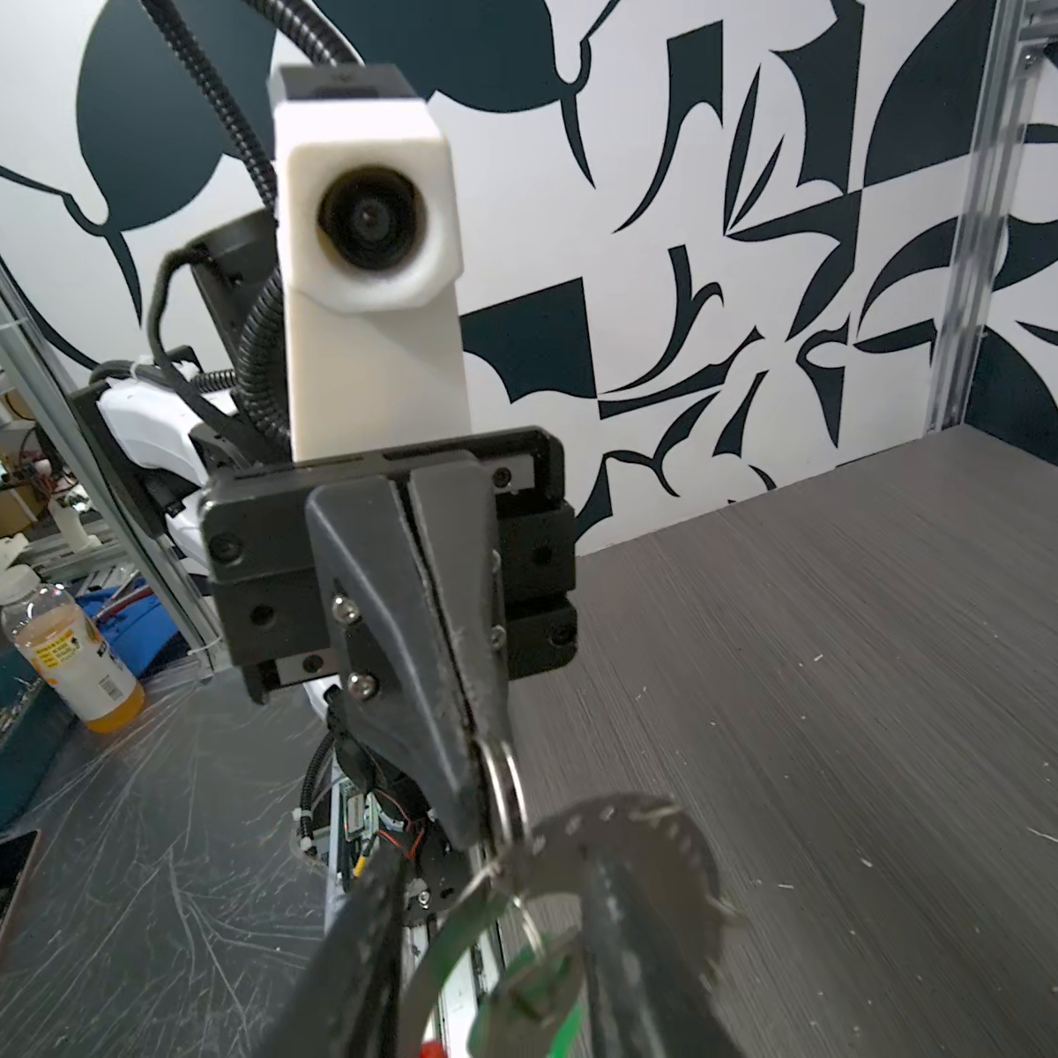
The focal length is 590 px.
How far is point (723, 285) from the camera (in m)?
0.684
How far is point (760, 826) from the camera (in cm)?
44.1
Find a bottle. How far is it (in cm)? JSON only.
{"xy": [55, 637], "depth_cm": 61.8}
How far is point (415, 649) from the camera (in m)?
0.115
